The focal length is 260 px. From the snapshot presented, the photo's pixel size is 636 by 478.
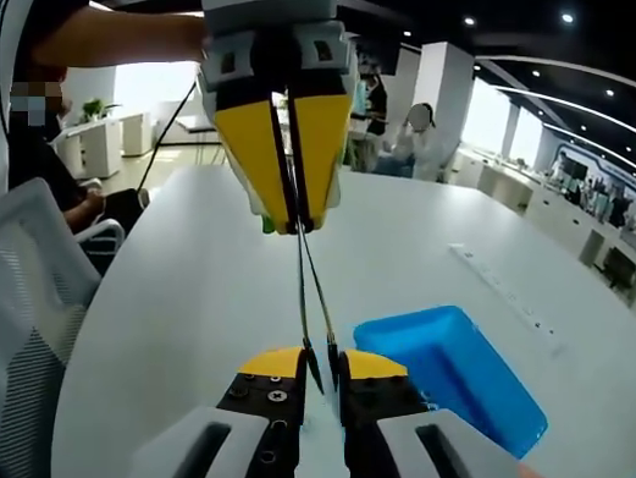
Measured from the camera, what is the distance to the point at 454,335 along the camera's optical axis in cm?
22.5

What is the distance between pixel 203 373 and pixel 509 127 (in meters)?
6.087

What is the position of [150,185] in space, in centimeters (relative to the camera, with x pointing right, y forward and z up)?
(-166.2, 212.8, 51.9)

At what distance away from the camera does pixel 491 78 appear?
3.345 meters

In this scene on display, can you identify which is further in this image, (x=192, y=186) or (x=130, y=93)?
(x=130, y=93)

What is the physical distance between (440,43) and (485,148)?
2277 millimetres

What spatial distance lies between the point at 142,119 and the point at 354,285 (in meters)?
3.826

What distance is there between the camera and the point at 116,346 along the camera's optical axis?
17.6cm

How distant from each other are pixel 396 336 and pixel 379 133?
2.457 metres

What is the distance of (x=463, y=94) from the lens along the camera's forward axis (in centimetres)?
312.2

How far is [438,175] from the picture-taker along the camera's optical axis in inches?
80.80

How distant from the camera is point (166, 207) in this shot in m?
0.431

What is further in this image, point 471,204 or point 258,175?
point 471,204

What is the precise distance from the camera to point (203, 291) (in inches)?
10.71

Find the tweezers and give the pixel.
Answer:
[302,281]

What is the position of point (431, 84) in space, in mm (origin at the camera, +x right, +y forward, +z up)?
(1729, 3157, 2353)

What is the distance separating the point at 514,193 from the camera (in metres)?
2.223

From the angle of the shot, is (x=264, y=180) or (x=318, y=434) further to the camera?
(x=318, y=434)
